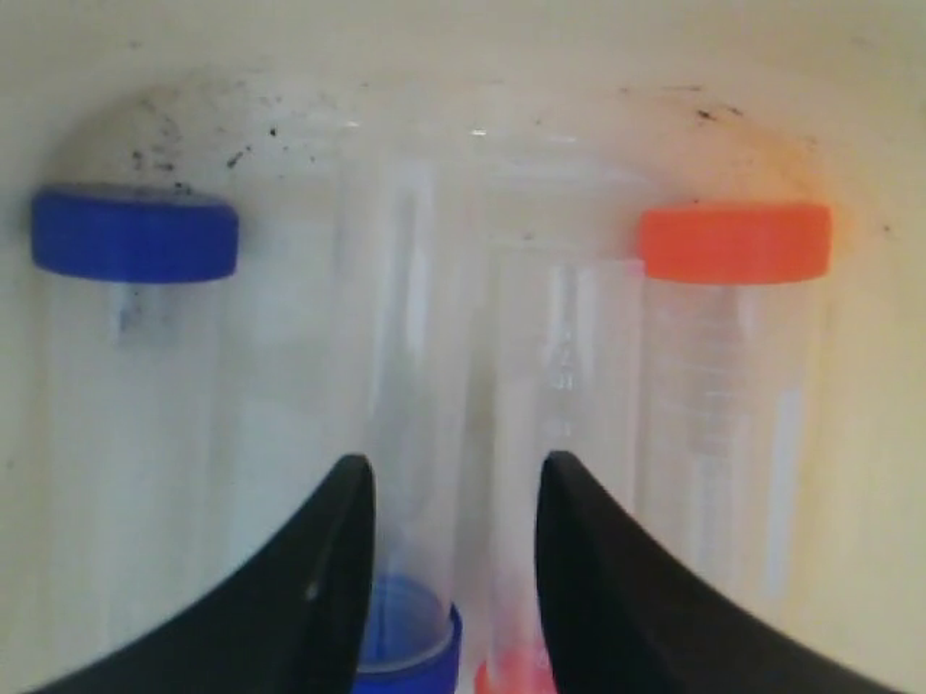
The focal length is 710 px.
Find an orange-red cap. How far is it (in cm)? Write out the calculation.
Position in the image: (699, 245)
Endpoints: (735, 204), (735, 284)
Apparent size = 284 − 204 = 80 px
Real size ≈ 1.5 cm
Distance from the camera = focal length × real size ÷ apparent size = 710 × 1.5 ÷ 80 = 13.3 cm
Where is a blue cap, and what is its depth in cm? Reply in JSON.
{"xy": [94, 232], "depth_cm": 12.7}
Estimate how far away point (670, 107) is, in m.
0.142
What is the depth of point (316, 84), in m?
0.139
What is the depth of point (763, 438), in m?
0.154
